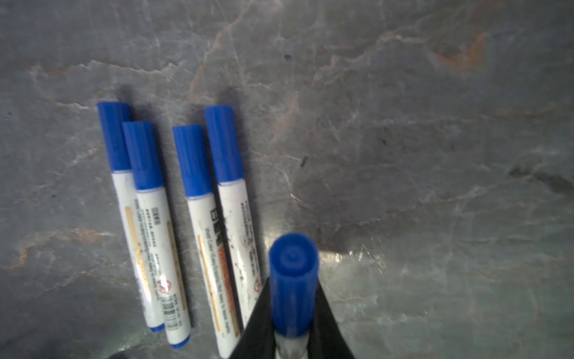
To get the small cap at (114, 111) centred in the shot as soon as possible, should the camera turn right or left?
left

After rotating the photo 90 degrees clockwise, is the small cap at (114, 111) lower or higher than the blue cap at (222, 132)?
higher

